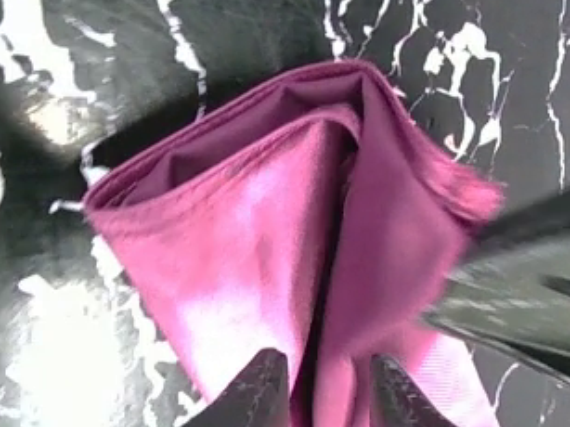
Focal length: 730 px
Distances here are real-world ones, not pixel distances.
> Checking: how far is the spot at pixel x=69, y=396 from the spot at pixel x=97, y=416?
The spot at pixel x=69, y=396 and the spot at pixel x=97, y=416 are 0.4 in apart.
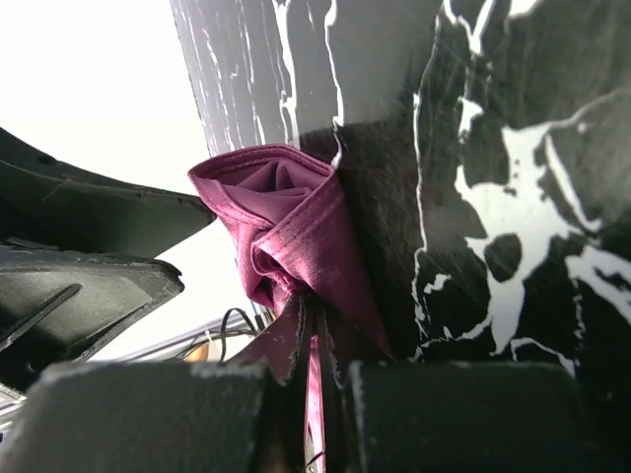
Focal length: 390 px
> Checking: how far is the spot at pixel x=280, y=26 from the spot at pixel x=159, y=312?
The spot at pixel x=280, y=26 and the spot at pixel x=159, y=312 are 32.7 in apart.
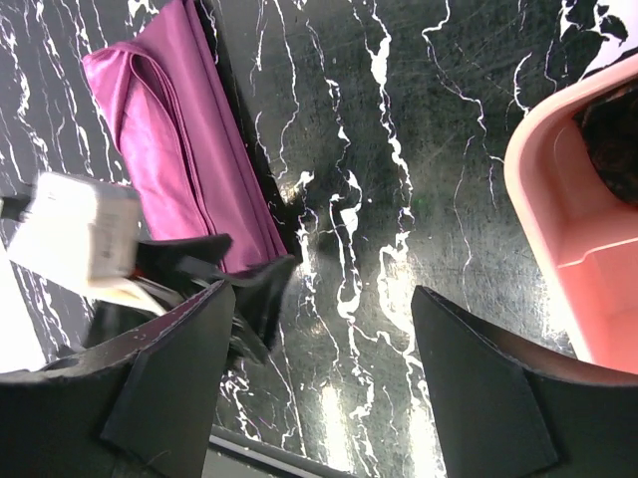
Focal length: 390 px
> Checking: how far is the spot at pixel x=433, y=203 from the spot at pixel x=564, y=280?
The spot at pixel x=433, y=203 and the spot at pixel x=564, y=280 are 4.4 in apart.
